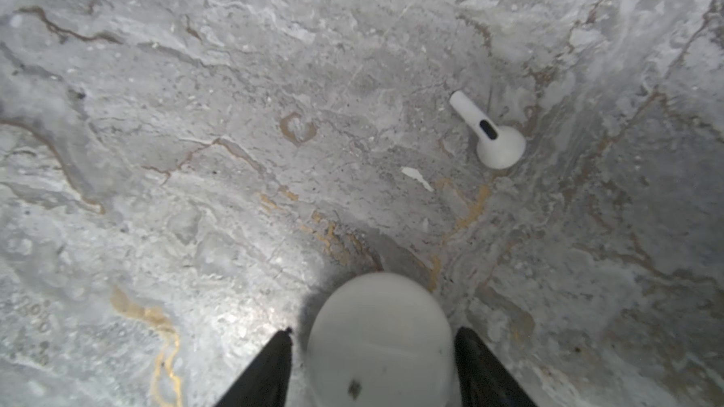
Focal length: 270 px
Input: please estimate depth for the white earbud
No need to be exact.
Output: roughly 9 cm
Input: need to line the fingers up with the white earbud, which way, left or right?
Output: right
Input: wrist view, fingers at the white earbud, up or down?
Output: up
